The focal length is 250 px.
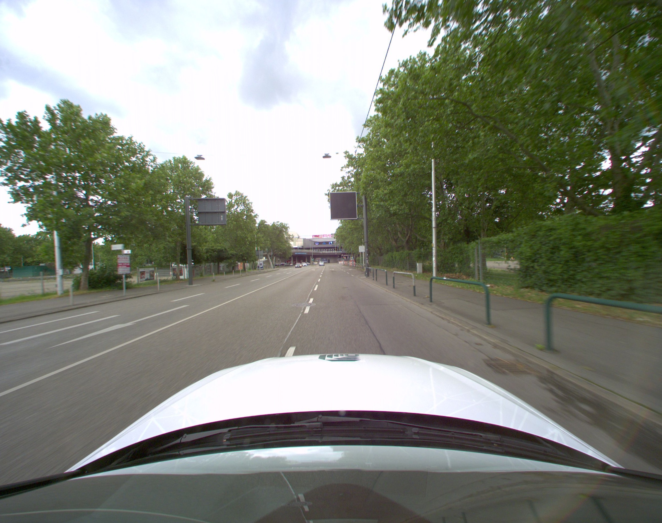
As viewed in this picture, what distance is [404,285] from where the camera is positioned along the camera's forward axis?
45.2ft

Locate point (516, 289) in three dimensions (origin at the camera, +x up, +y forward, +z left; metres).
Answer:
(-1.03, 8.78, -6.40)

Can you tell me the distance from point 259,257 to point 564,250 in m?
48.9

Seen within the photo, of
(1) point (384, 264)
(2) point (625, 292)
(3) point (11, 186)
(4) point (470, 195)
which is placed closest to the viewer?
(2) point (625, 292)

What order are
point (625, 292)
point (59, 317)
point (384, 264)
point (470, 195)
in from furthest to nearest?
point (384, 264) → point (470, 195) → point (59, 317) → point (625, 292)

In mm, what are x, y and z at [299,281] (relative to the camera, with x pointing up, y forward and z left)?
(-1691, 19771, 2913)

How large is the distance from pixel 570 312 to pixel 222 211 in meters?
23.3

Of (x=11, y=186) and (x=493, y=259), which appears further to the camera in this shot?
(x=11, y=186)

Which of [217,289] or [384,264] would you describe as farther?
[384,264]

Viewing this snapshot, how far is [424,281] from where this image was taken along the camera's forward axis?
50.5 ft

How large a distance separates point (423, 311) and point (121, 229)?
1941cm

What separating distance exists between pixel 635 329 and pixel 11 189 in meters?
29.5

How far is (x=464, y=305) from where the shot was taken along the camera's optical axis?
24.5 feet

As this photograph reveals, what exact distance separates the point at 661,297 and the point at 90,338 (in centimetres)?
1306

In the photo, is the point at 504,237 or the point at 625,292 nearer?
the point at 625,292

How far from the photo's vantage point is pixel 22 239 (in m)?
71.2

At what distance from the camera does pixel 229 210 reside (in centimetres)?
4088

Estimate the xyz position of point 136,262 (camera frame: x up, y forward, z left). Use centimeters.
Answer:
(-74, 7047, 5660)

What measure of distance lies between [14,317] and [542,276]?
62.2 ft

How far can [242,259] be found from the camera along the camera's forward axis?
49.4 metres

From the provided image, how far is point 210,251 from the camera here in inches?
1372

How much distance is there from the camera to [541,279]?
337 inches

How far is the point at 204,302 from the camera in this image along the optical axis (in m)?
10.6
